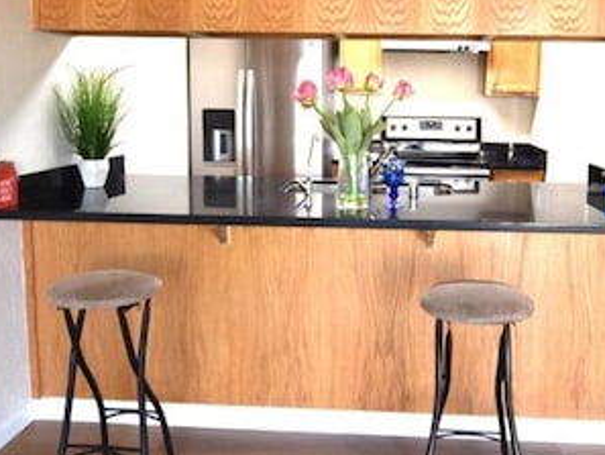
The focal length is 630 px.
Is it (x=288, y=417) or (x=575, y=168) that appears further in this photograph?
(x=575, y=168)

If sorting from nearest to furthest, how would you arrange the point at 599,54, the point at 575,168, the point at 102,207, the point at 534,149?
the point at 102,207
the point at 599,54
the point at 575,168
the point at 534,149

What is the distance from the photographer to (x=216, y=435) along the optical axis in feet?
8.48

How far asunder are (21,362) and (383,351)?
56.2 inches

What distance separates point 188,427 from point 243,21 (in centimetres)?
161

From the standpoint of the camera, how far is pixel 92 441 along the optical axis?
2609 millimetres

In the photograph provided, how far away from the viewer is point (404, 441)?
2496 mm

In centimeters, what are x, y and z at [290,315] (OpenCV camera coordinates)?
(-4, 33, 252)

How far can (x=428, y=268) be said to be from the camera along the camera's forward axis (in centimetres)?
240

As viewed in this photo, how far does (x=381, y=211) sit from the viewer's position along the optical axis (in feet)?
7.45

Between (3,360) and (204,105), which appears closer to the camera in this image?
(3,360)

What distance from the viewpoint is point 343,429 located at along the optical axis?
257 cm

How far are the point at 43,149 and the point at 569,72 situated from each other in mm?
2797

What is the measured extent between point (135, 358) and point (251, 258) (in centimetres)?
54

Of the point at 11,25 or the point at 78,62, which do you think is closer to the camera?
the point at 11,25

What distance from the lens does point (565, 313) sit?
235 centimetres

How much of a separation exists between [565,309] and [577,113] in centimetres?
151

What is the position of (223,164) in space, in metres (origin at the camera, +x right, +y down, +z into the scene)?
(-0.44, -0.37, 3.67)

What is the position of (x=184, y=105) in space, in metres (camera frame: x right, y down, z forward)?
(-0.65, -0.69, 3.59)

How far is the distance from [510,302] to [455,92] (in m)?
3.02

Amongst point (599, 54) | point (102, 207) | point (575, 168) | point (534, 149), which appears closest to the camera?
point (102, 207)

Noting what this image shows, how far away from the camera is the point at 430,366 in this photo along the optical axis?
2.48 metres

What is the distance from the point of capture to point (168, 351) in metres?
2.62
